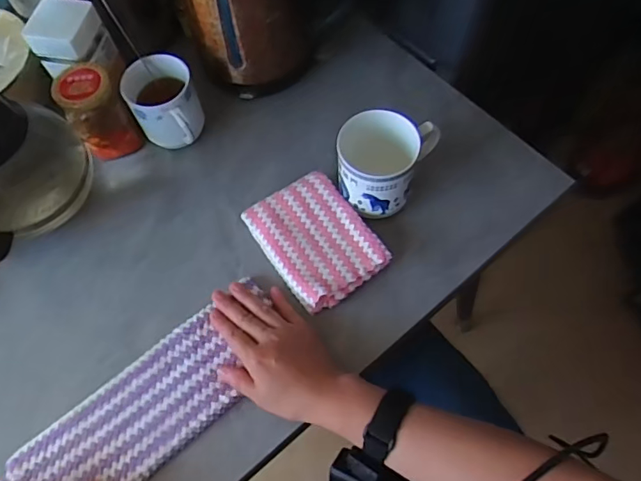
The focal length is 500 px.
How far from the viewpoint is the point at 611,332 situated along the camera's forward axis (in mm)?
1088

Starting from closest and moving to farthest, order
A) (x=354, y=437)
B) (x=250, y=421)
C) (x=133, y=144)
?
(x=354, y=437) → (x=250, y=421) → (x=133, y=144)

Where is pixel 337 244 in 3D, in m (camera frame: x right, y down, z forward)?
(0.019, 0.004, 0.543)

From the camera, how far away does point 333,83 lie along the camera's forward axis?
655 millimetres

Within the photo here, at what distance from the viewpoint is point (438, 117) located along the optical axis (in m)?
0.64

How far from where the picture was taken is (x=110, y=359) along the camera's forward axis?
530 millimetres

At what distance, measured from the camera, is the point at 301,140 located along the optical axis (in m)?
0.63

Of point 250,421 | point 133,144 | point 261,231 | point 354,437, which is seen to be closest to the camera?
point 354,437

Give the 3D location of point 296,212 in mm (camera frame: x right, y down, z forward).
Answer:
(-27, -31, 556)

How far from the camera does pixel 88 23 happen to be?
1.862ft

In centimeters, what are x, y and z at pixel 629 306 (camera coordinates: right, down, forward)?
(63.2, 13.5, 102.5)

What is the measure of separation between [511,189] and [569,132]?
2.096ft

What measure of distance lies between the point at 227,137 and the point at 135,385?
12.36 inches

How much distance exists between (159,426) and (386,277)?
278 mm

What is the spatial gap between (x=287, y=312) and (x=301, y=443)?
642mm

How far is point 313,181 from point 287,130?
0.10 meters

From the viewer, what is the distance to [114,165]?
631 mm

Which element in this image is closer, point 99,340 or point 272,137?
point 99,340

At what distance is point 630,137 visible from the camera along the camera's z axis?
103.2 cm

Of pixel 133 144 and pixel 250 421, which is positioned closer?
pixel 250 421

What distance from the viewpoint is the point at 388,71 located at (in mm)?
656

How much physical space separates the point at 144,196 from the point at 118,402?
0.24 meters

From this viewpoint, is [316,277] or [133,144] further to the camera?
[133,144]
